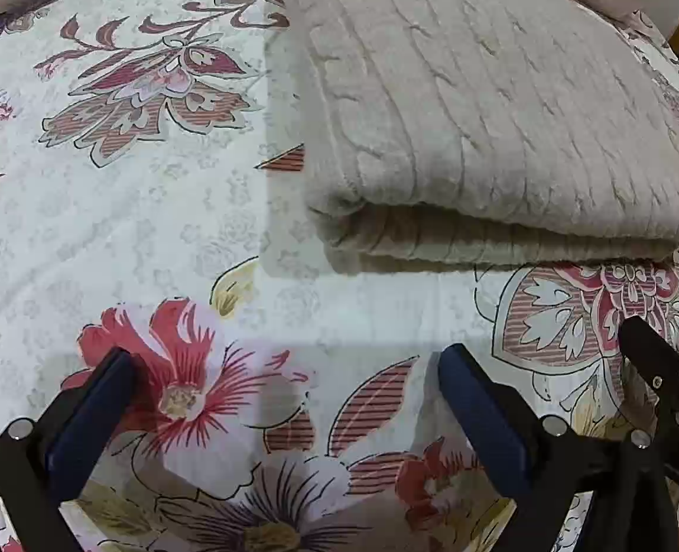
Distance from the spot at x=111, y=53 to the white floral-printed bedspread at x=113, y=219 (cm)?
11.2

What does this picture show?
A folded beige cable-knit textile rests on a white fabric printed with flowers, with dark gripper fingers visible at the bottom and right edges.

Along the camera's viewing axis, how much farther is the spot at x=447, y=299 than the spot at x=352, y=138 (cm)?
3.8

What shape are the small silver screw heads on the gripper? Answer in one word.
Round

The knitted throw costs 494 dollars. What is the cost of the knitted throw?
494 dollars

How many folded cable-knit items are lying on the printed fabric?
Just one

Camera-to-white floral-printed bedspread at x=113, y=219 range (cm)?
11.2

